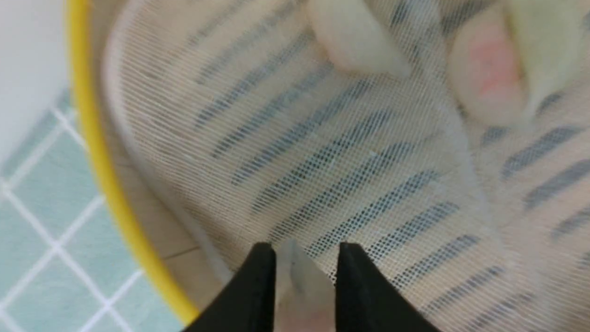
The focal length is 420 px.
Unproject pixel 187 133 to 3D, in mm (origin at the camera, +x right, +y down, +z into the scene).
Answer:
(-40, -12, 157)

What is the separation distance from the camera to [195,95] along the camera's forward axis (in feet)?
0.52

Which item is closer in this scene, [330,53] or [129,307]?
[330,53]

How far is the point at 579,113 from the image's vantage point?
15.0 centimetres

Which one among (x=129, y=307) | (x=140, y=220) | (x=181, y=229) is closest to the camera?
(x=140, y=220)

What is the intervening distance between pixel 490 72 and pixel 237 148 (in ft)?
0.31

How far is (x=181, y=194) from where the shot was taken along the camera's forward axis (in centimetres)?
15.6

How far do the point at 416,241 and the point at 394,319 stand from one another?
84 mm

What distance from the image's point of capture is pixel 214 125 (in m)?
0.16

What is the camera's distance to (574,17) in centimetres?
13.3

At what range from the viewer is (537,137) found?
0.500 feet

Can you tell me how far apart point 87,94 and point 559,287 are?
6.89 inches

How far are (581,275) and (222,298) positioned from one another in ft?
0.44

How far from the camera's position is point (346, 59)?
154 mm

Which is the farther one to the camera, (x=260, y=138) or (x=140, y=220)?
(x=260, y=138)

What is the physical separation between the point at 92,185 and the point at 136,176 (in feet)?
0.28

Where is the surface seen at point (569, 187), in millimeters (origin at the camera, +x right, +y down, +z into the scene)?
(99, 8, 151)

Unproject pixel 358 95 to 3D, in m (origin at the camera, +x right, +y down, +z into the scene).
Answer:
(0.023, -0.026, 0.155)

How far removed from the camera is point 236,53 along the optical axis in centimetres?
15.7

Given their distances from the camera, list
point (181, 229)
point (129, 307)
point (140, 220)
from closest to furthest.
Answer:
point (140, 220) → point (181, 229) → point (129, 307)

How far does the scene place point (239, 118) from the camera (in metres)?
0.16

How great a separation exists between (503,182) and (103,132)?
0.458 feet
